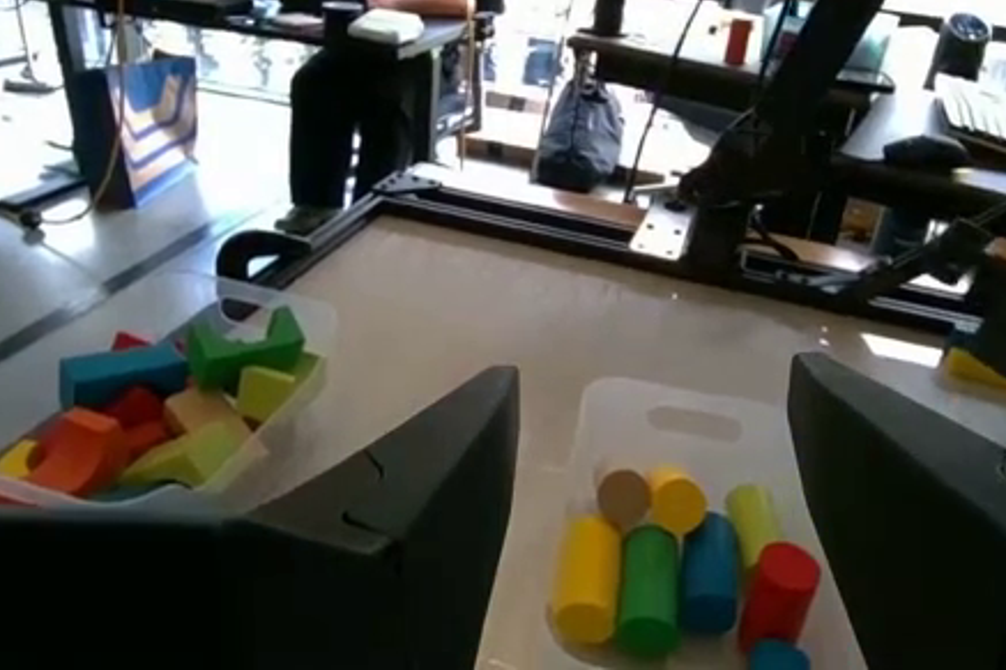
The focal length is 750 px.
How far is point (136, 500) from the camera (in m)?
0.345
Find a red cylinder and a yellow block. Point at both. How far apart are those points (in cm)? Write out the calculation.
Red cylinder: pixel (786, 576), depth ≈ 35.0 cm
Yellow block: pixel (585, 585), depth ≈ 37.0 cm
Offset across the image ≈ 9.5 cm
Depth offset = 37.0 - 35.0 = 2.0 cm
Distance = √(offset across the image² + depth offset²) = √(9.5² + 2.0²) = 9.7 cm
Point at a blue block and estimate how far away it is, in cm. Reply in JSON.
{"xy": [100, 374], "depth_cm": 41.2}
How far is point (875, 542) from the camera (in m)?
0.080
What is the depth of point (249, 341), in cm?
44.1
